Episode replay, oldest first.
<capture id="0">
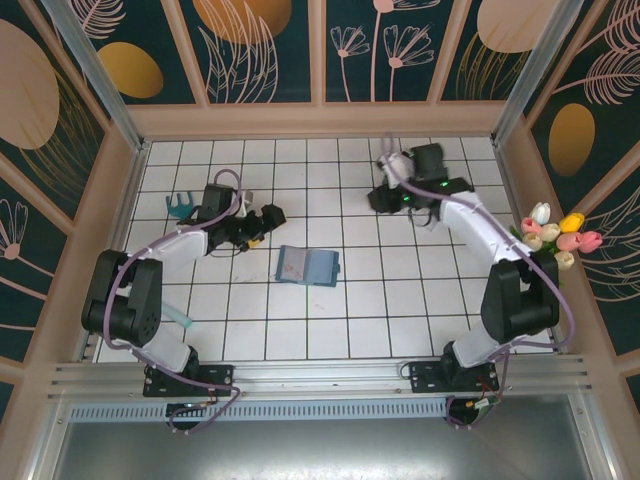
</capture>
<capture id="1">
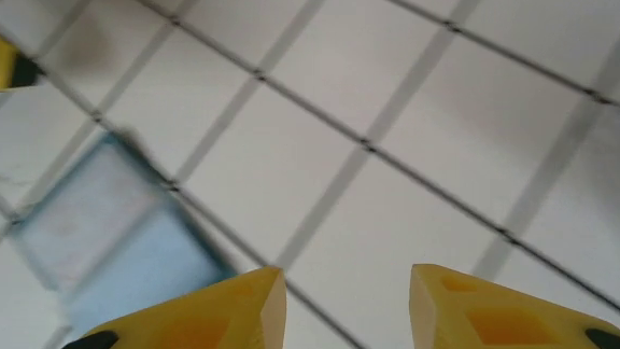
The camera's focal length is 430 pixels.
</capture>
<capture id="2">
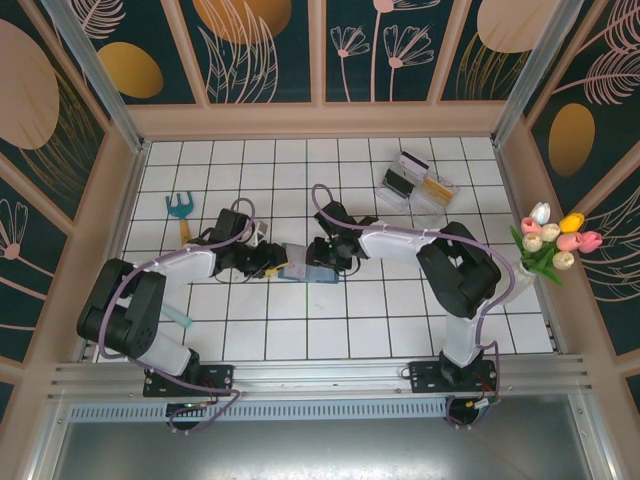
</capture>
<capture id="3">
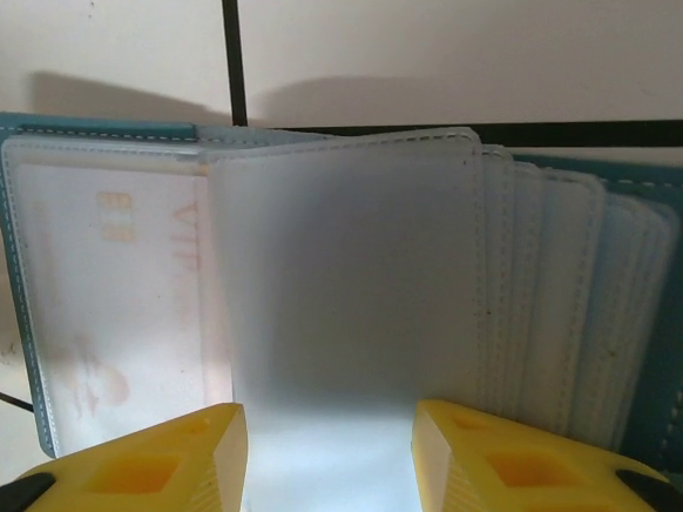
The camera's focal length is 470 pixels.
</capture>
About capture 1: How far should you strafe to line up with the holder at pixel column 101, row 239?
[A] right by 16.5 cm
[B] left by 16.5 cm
[B]

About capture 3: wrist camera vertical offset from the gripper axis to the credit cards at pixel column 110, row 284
Up by 1.6 cm.

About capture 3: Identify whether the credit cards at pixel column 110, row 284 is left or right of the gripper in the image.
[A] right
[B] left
[B]

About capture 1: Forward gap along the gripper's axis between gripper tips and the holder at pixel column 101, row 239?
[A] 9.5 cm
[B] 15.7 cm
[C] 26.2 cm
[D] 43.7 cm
[B]

